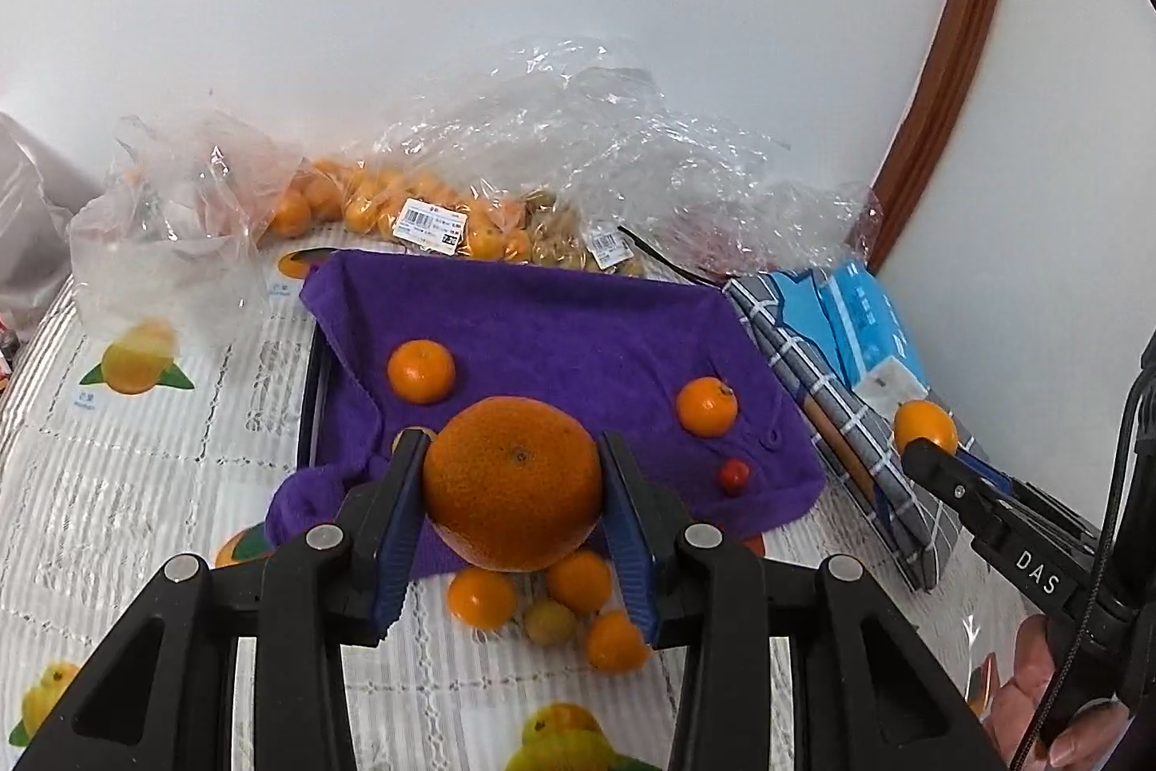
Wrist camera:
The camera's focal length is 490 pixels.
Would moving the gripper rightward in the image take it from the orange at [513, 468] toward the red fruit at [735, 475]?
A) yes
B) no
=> A) yes
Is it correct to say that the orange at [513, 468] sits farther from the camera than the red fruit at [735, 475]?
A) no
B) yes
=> A) no
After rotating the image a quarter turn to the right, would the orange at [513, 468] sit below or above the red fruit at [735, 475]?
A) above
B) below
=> A) above
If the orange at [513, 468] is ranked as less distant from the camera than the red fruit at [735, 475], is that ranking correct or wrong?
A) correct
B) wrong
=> A) correct
